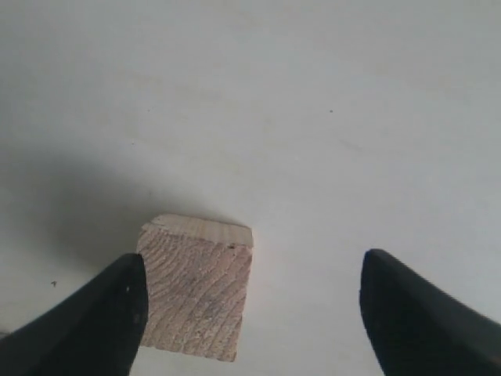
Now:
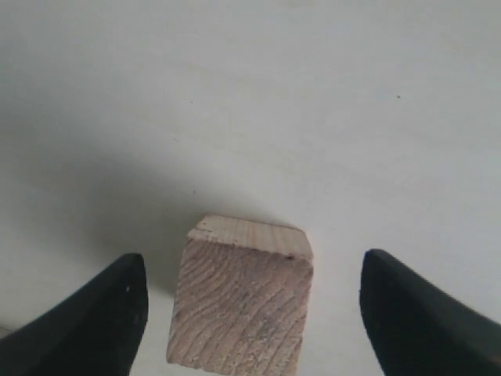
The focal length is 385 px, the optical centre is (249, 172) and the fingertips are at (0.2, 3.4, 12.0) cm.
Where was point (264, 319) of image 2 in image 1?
[210, 301]
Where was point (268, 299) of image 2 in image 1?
[213, 283]
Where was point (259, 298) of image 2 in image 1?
[205, 283]
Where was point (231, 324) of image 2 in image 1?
[180, 306]
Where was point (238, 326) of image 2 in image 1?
[186, 307]
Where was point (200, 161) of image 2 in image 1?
[156, 165]
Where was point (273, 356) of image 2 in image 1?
[217, 334]
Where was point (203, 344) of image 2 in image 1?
[155, 324]
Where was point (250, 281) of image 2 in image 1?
[197, 268]
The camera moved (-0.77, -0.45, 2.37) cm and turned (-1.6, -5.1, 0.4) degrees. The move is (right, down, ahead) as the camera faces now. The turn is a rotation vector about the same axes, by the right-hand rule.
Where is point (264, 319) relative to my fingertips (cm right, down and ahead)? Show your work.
Same point in image 1: (210, 301)
Lens distortion: small
Without the rotation = (210, 301) rotated by (1.6, 5.1, -0.4) degrees = (245, 289)
Shift in y = 289 - 319 = -30 px
Pixels from centre = 289 - 172 = 117 px
Depth = (focal length * move down - pixels from centre * move ahead) / shift = (385 * (-0.45) - 117 * 2.37) / (-30) = (-173.25 - 277.29) / (-30) = -450.54 / (-30) = 15.0 cm
Right of the camera = (x - centre x) * depth / focal length = (264 - 249) * 15.0 / 385 = 0.6 cm
Down from the camera = (y - centre y) * depth / focal length = (319 - 172) * 15.0 / 385 = 5.7 cm
From the fingertips = (right, down, depth) - fingertips = (0.6, 5.7, 15.0) - (0.2, 3.4, 12.0) = (0.4, 2.3, 3.0) cm
Between the fingers? no
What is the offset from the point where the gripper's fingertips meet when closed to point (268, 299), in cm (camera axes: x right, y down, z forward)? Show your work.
Same point in image 1: (213, 283)
Lens distortion: small
Without the rotation = (213, 283) rotated by (1.6, 5.1, -0.4) degrees = (248, 271)
Shift in y = 271 - 299 = -28 px
Pixels from centre = 271 - 172 = 99 px
Depth = (focal length * move down - pixels from centre * move ahead) / shift = (385 * (-0.45) - 99 * 2.37) / (-28) = (-173.25 - 234.63) / (-28) = -407.88 / (-28) = 14.6 cm
Right of the camera = (x - centre x) * depth / focal length = (268 - 249) * 14.6 / 385 = 0.7 cm
Down from the camera = (y - centre y) * depth / focal length = (299 - 172) * 14.6 / 385 = 4.8 cm
From the fingertips = (right, down, depth) - fingertips = (0.7, 4.8, 14.6) - (0.2, 3.4, 12.0) = (0.5, 1.4, 2.6) cm
Between the fingers? no
